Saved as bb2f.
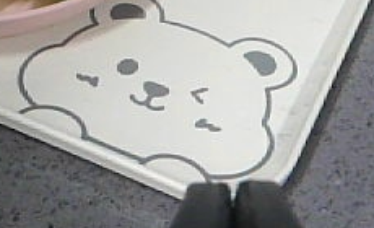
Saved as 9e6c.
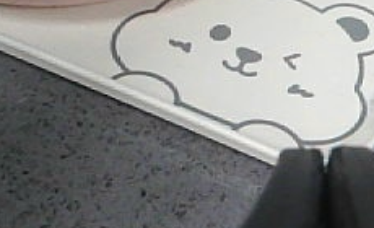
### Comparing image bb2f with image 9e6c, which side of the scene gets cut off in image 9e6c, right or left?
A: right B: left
A

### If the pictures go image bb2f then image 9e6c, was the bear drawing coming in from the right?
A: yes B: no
B

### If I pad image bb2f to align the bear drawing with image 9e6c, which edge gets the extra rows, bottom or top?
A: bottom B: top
A

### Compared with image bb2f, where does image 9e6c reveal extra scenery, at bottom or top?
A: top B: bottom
B

